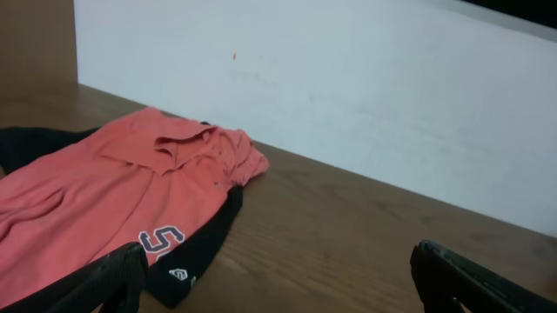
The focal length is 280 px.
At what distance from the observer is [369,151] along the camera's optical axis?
62.4 cm

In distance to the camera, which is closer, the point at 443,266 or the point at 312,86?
the point at 443,266

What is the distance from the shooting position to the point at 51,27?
1.922 feet

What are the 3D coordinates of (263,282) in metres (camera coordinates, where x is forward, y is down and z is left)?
(0.328, 0.146, 0.021)

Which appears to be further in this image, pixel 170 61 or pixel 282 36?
pixel 170 61

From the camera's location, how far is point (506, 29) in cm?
49.5

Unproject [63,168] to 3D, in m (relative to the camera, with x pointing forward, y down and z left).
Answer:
(0.364, 0.015, 0.282)

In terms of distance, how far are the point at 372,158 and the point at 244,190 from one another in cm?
31.3

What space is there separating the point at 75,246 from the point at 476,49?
672 millimetres

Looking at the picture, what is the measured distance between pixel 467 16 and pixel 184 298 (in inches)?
24.39

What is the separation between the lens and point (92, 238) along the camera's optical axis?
0.285 m

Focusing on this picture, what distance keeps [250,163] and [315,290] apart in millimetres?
235

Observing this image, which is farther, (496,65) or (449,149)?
(449,149)

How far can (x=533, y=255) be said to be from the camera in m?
0.549

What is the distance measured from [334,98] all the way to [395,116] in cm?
13.2

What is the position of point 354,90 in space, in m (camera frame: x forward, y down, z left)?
(0.577, -0.135, -0.150)

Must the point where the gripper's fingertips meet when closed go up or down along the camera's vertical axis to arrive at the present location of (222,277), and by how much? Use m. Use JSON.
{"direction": "down", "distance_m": 0.103}

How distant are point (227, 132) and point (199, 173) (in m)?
0.118

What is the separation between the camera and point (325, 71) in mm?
572

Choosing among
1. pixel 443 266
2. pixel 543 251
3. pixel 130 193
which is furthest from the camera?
pixel 543 251

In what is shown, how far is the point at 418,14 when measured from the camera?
507mm

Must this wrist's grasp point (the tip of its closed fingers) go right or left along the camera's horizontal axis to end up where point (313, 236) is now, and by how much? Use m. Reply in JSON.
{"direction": "right", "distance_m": 0.050}

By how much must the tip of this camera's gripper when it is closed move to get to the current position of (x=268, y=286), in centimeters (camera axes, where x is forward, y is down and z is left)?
(22.9, 11.6, 1.4)

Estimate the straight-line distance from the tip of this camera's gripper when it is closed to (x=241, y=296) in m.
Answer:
0.244

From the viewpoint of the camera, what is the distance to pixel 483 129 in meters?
0.568

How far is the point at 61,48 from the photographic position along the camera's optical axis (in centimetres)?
61.5

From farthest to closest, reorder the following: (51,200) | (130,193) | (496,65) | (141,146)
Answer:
(496,65) → (141,146) → (130,193) → (51,200)
